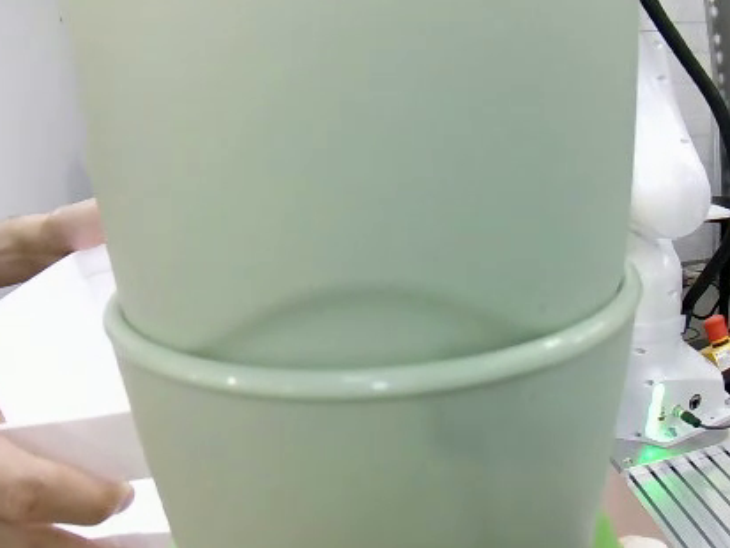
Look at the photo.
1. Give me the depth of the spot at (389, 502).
About 6.9 cm.
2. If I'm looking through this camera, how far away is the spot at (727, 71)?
Roughly 334.1 cm from the viewpoint.
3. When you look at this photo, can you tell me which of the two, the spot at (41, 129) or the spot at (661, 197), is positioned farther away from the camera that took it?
My answer is the spot at (41, 129).
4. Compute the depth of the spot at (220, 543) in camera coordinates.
Close to 7.9 cm.
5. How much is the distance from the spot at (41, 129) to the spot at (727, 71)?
roughly 380.4 cm
